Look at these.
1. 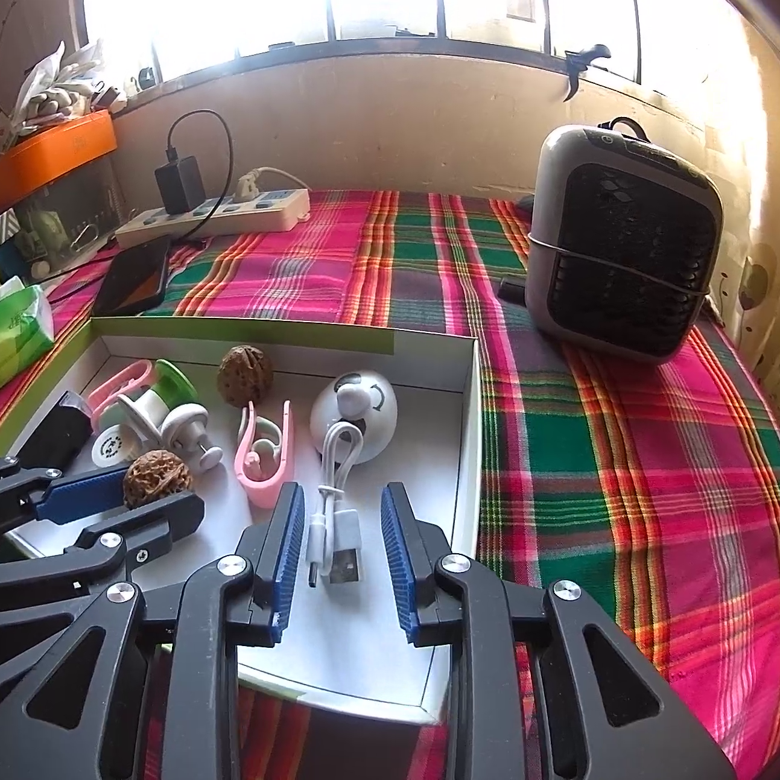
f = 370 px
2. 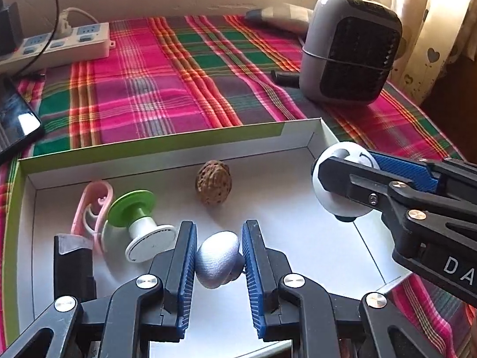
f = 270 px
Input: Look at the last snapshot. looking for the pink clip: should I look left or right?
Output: left
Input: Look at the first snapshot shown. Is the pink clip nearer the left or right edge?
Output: left
